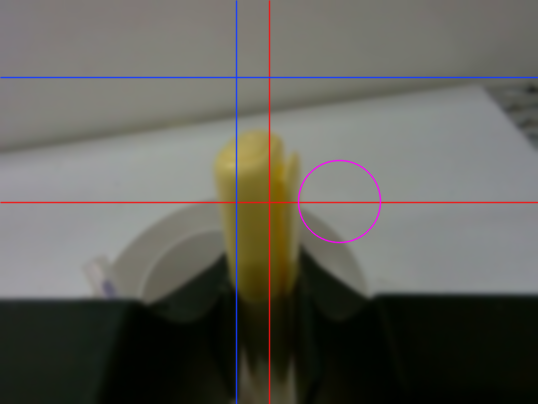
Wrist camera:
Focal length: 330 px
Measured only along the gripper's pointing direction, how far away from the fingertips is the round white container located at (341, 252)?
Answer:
1.7 centimetres
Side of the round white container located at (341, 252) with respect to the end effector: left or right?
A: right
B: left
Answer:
A
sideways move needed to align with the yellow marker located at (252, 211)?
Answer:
0.3 centimetres to the left
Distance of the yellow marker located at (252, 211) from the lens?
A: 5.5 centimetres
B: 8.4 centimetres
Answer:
B
